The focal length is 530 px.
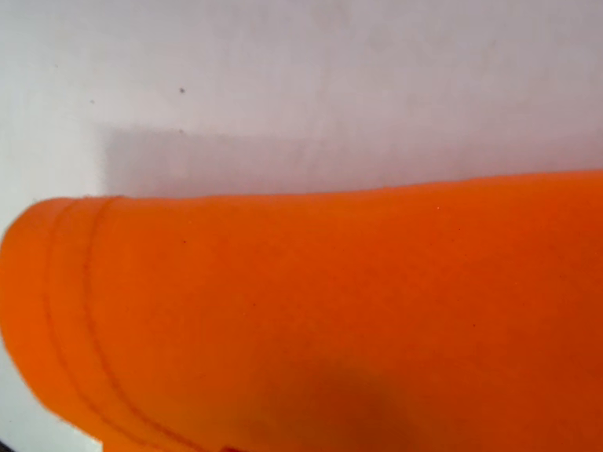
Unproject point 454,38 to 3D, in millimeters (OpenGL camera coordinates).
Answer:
(23, 26, -80)

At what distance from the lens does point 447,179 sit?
0.083 metres

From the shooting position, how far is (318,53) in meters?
0.090

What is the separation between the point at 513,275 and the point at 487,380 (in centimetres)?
1.4

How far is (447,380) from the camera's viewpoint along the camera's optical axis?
0.227ft

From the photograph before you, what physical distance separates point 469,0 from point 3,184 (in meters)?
0.108

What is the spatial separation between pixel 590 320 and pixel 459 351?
0.017m

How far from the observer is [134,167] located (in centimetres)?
11.1

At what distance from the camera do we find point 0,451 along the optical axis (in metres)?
0.161

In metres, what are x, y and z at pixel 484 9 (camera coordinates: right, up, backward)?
(0.027, 0.030, -0.077)

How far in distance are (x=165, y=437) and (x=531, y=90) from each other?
3.00 inches

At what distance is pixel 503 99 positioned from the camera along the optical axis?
7.8 cm

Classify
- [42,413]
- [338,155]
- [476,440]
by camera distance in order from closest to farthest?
[476,440]
[338,155]
[42,413]

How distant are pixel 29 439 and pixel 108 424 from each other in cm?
6.8

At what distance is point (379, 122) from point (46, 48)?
0.074m

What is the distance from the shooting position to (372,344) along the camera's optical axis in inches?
2.78

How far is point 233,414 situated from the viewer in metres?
0.079

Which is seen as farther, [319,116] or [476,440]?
[319,116]

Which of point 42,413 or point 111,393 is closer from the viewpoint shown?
point 111,393

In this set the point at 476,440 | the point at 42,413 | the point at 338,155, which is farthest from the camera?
the point at 42,413

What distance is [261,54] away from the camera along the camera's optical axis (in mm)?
94

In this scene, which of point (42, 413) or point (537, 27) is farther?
point (42, 413)

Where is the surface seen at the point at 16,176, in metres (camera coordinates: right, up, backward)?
(-0.064, 0.010, -0.126)
